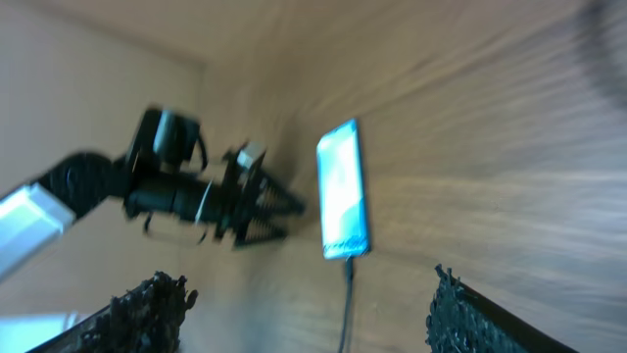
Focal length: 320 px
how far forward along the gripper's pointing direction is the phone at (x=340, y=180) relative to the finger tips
11.1 in

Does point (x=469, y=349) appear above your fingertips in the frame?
No

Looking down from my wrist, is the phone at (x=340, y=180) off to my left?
No

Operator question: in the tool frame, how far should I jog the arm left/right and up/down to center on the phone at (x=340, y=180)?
1.4 in right, 3.8 in down

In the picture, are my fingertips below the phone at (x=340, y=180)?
Yes

